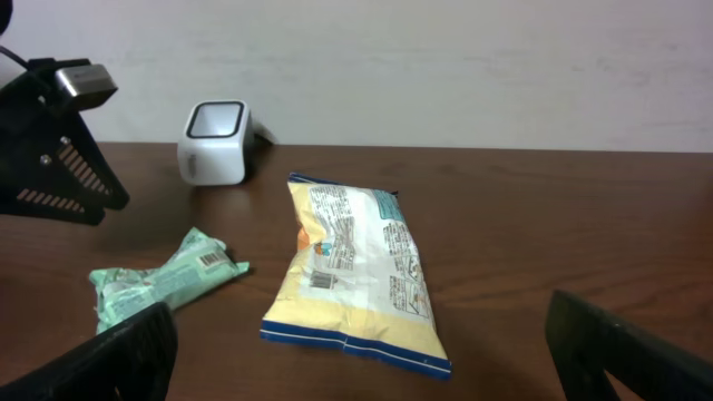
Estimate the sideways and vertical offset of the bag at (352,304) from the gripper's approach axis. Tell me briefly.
Move 0.1 centimetres left and 9.7 centimetres down.
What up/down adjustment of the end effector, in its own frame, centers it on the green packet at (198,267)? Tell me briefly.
Shift 11.6 centimetres down.
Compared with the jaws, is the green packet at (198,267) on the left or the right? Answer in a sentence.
Horizontally, the green packet at (198,267) is offset from the gripper to the left.
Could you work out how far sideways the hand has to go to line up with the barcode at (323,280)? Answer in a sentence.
The lateral shift required before the jaws line up with the barcode at (323,280) is 2.3 centimetres left.
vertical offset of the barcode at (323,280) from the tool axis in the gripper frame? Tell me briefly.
Go 9.3 centimetres down.
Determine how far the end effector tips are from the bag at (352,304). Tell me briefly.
Distance from the fingertips to the bag at (352,304): 15.7 centimetres.
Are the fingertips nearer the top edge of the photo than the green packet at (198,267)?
No.
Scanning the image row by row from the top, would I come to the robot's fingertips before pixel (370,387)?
Yes.
